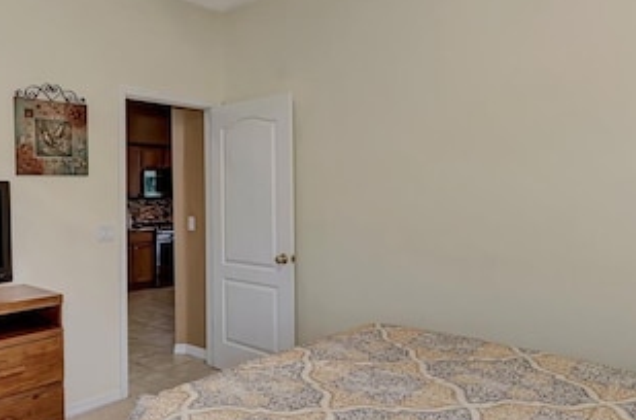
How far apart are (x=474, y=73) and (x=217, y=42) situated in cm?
199

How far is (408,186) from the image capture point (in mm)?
3291

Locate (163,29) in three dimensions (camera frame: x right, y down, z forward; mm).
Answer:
(-1090, -1258, 3723)

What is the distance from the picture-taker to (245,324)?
4.02 meters

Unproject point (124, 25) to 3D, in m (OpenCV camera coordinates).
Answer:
(-1.29, -1.22, 3.48)

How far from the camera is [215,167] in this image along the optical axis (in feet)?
13.7

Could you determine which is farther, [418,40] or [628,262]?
[418,40]

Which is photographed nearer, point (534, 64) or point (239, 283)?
point (534, 64)

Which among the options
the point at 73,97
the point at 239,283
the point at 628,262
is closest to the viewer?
the point at 628,262

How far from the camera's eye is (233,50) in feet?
13.5

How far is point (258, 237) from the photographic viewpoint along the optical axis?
12.8 feet

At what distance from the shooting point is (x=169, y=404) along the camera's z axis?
1675 mm

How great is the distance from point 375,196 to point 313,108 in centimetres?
74

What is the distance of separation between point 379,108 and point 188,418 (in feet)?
7.51

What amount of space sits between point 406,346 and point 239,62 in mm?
2498

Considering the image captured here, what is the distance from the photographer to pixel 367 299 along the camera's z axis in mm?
3497

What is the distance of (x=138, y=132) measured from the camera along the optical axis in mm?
7485

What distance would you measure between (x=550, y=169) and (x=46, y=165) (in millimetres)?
2698

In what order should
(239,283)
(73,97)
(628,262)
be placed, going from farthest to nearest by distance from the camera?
(239,283) → (73,97) → (628,262)

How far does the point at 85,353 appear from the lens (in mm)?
3309

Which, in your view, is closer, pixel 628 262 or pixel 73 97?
pixel 628 262

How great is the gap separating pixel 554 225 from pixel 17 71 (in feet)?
9.62

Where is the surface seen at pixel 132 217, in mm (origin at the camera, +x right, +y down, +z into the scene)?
(-2646, 96, 7565)
